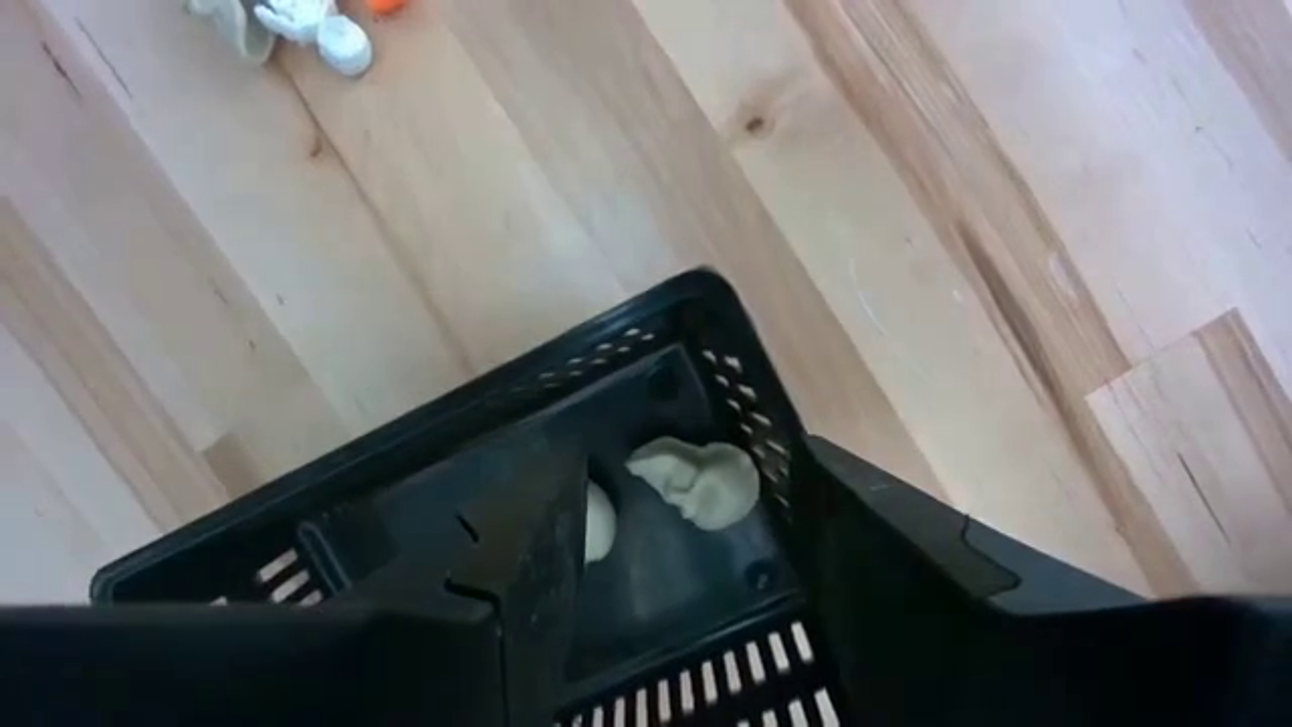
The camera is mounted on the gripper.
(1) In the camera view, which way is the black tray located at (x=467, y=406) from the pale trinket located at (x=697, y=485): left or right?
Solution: left
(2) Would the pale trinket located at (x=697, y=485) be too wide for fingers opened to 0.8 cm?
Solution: yep
